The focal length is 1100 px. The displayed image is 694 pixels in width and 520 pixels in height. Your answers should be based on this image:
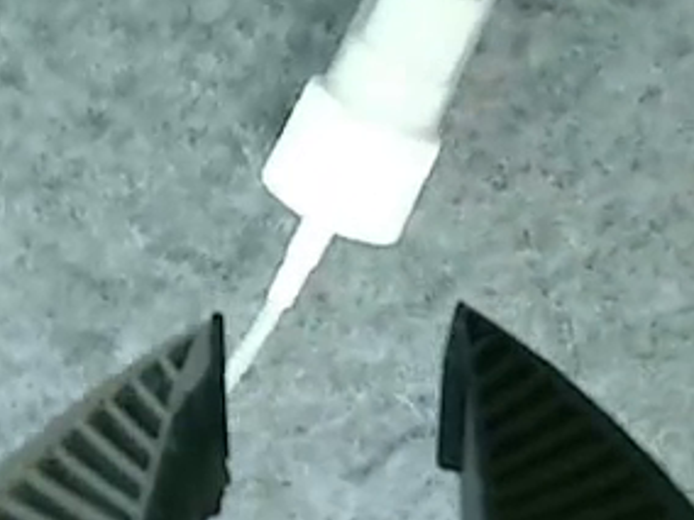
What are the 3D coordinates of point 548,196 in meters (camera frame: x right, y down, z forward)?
(0.035, -0.011, 0.189)

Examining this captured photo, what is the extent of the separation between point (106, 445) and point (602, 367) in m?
0.117

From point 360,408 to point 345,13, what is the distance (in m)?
0.073

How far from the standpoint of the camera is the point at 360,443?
8.13 inches

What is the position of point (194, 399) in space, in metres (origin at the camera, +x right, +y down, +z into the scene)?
(-0.017, 0.015, 0.121)

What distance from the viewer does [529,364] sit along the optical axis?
4.90 inches

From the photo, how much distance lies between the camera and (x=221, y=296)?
19.2cm

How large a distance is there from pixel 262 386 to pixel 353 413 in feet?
0.058

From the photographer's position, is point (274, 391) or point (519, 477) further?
point (274, 391)

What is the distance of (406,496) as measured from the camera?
0.695ft

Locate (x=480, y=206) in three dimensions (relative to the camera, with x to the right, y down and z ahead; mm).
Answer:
(23, -9, 189)

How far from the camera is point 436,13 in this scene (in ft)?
0.516

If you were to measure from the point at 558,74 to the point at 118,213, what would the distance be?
0.077m

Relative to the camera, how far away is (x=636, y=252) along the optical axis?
0.194 metres

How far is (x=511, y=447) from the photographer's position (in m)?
0.109

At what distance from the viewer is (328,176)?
0.166 m

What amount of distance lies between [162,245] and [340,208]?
3.6cm

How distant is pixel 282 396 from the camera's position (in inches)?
7.91

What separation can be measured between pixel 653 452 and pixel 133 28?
124 millimetres

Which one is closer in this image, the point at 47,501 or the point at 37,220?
the point at 47,501
